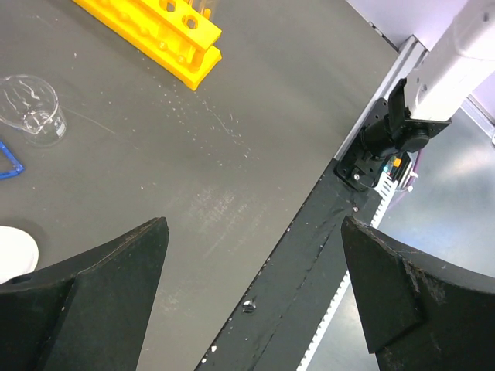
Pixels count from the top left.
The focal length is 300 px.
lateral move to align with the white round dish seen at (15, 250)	left: 247 millimetres
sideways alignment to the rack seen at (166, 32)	left: 113 millimetres
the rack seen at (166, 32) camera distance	385 millimetres
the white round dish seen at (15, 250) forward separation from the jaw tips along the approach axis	65 millimetres
